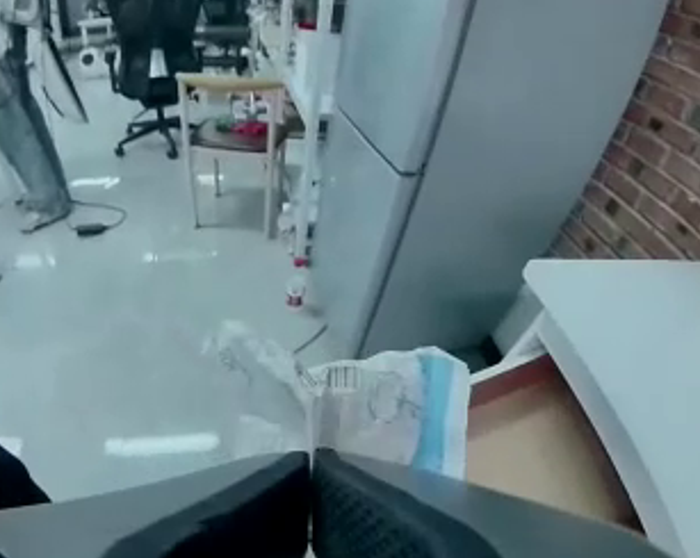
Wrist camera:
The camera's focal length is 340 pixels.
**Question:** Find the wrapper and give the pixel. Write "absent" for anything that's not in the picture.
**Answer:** (365, 388)

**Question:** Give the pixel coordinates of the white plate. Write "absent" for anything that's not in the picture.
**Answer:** absent

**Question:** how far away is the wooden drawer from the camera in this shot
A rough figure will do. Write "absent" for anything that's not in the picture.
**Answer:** Its depth is about 47cm.

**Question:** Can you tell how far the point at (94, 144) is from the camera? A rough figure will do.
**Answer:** Somewhere near 206cm.

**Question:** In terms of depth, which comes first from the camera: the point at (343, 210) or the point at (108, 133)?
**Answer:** Closer: the point at (343, 210)

